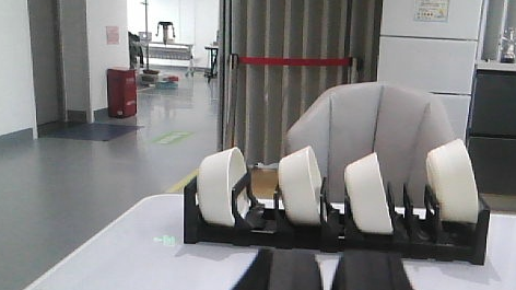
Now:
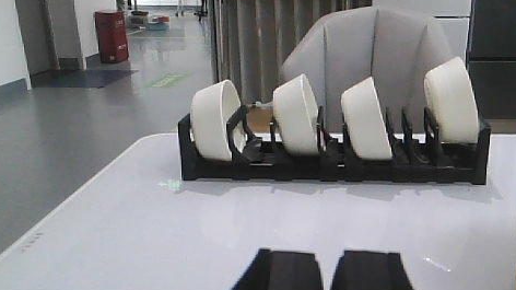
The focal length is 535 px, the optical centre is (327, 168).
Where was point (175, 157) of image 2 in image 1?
[178, 219]
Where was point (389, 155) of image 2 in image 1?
[390, 230]
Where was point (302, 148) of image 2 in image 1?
[304, 217]
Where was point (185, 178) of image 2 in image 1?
[186, 241]
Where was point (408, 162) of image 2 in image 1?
[408, 238]
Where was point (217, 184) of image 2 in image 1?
[217, 249]
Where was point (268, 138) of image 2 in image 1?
[271, 205]
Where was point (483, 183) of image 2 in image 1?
[482, 263]
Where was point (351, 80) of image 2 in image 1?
[355, 152]
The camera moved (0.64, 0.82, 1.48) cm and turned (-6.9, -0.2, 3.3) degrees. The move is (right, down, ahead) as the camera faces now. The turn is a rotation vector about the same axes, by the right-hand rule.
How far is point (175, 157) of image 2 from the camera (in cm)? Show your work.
Match in image 1: (178, 219)
Lens distortion: small
With the camera's turn undone = (178, 219) rotated by (6.9, 0.2, -3.3) degrees = (182, 163)
Disparity in x = 182 - 175 = 7 px, too small to triangulate
Depth by eye ≈ 81.2 cm
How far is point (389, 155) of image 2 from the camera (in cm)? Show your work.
Match in image 1: (390, 230)
Lens distortion: small
With the camera's turn undone = (390, 230) rotated by (6.9, 0.2, -3.3) degrees = (393, 162)
Disparity in y = 162 - 155 = 7 px, too small to triangulate
Depth by eye ≈ 70.3 cm
